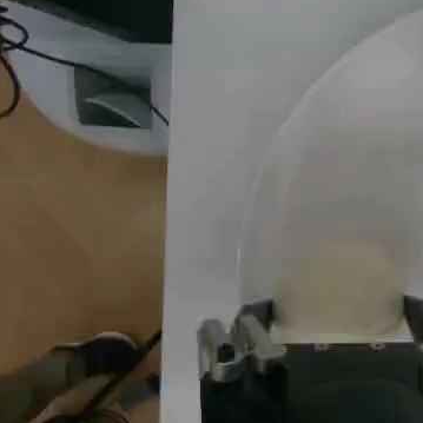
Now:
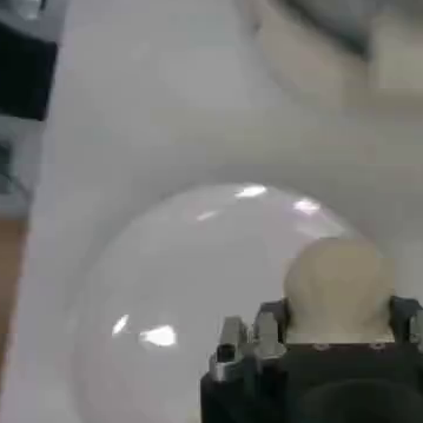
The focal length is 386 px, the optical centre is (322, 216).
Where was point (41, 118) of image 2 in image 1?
[173, 39]
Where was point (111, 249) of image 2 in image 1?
[290, 126]
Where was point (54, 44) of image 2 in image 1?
out of view
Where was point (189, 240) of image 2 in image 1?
[412, 108]
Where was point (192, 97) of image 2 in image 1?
out of view
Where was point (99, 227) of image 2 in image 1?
[265, 101]
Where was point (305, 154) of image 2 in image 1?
out of view
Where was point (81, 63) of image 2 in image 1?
out of view
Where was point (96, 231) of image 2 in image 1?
[261, 107]
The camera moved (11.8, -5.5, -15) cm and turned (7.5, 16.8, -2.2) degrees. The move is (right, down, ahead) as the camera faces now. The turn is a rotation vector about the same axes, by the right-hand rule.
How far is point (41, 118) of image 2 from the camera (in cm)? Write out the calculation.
Same point in image 1: (173, 39)
Lens distortion: too large to triangulate
Depth ~ 81.7 cm
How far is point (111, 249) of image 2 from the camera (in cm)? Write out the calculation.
Same point in image 1: (290, 126)
Lens distortion: small
Corrected for the turn = (290, 126) rotated by (-7.5, -16.8, 2.2) degrees = (174, 171)
Disparity in y = 171 - 249 = -78 px
Pixels from centre = 171 - 216 = -45 px
Depth = (focal length * move down - pixels from centre * move ahead) / disparity = (386 * (-5.5) - (-45) * (-15)) / (-78) = (-2123 - 675) / (-78) = -2798 / (-78) = 35.9 cm
